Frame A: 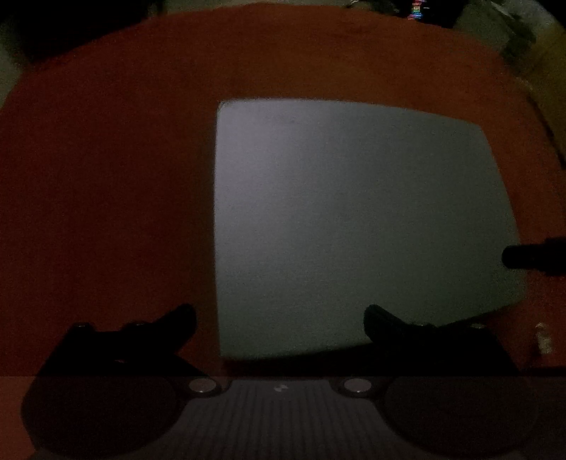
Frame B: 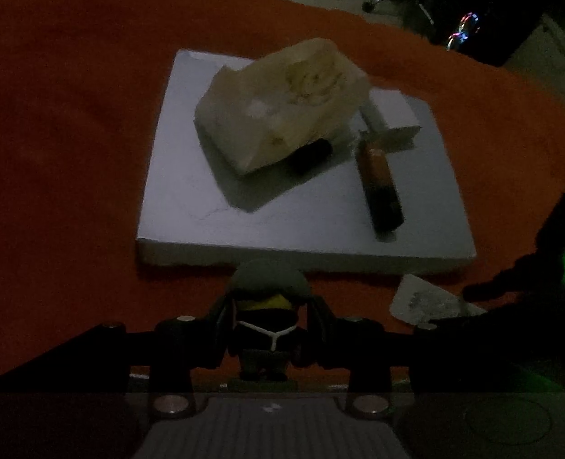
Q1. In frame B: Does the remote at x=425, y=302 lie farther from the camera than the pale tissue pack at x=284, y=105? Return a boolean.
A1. true

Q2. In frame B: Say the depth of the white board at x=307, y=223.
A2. 30.5 cm

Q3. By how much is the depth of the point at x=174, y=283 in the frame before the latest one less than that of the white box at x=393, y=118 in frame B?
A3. 6.6 cm

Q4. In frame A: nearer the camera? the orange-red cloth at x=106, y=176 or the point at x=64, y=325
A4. the point at x=64, y=325

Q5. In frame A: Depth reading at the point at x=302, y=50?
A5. 40.9 cm

